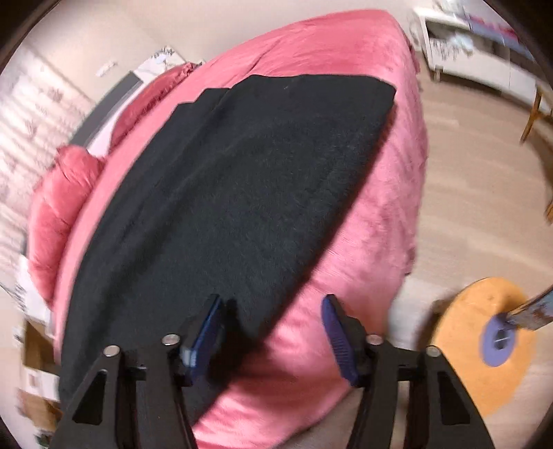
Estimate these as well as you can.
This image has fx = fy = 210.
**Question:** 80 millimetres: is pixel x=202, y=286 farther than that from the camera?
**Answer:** Yes.

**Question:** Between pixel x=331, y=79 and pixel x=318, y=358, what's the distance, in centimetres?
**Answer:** 27 centimetres

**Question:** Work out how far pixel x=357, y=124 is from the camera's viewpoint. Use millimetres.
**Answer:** Its depth is about 145 millimetres.

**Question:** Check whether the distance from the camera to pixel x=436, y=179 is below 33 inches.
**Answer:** Yes.

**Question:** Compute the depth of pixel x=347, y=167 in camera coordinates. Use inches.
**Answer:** Its depth is about 5 inches.

